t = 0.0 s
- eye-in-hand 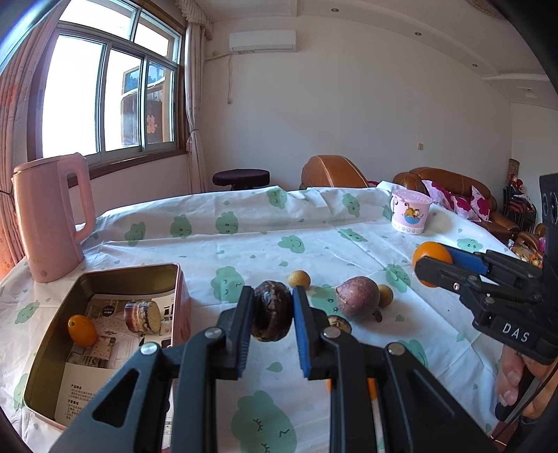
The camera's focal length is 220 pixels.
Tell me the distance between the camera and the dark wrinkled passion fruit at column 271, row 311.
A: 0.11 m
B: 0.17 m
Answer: A
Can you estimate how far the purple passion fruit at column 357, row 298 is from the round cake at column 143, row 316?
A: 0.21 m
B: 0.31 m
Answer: A
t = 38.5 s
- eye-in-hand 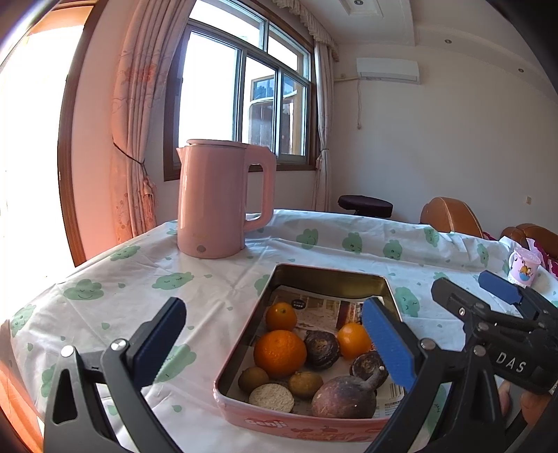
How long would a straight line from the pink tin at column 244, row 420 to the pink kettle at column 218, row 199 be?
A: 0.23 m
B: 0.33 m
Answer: B
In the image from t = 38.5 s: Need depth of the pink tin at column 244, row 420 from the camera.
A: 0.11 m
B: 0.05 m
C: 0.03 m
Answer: A
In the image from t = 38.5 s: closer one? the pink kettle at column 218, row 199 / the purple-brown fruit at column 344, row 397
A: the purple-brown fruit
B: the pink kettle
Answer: A
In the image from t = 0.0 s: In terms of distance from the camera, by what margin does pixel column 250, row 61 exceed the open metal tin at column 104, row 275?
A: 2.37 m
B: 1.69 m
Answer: B
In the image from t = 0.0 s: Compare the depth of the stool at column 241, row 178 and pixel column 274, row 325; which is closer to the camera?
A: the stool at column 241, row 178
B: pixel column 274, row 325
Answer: B
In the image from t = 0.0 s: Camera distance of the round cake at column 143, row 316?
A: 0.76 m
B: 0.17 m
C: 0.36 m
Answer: B
